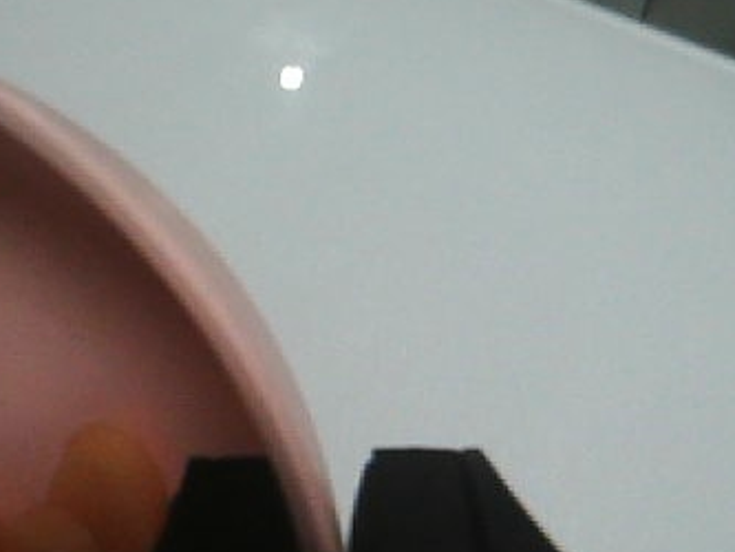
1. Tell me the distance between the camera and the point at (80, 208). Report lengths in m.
0.133
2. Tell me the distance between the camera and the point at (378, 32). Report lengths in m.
0.627
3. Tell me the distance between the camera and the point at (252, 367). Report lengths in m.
0.100
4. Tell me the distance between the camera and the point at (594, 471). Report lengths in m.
0.416
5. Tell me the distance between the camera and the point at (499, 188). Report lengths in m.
0.534
